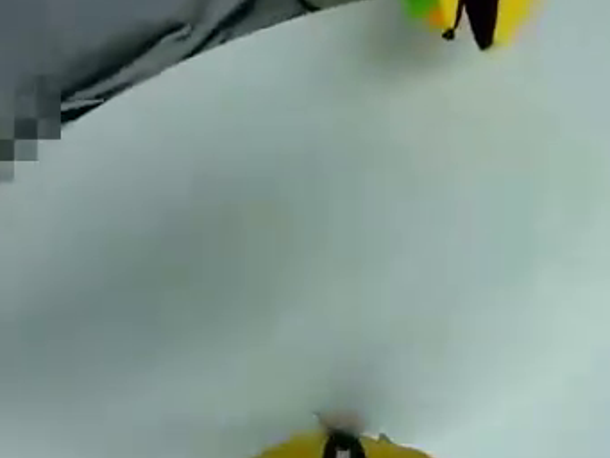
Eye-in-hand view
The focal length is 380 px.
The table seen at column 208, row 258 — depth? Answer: 132 mm
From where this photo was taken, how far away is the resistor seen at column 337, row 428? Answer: 116 mm
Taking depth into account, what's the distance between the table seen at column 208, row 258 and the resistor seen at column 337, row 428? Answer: 75 mm
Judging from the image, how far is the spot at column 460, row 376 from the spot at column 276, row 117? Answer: 121 mm
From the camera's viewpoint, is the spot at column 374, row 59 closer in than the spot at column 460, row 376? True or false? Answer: false
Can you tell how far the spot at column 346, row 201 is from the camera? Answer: 137 mm
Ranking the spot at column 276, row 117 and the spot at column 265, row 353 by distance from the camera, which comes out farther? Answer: the spot at column 276, row 117
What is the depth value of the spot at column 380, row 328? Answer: 125 mm
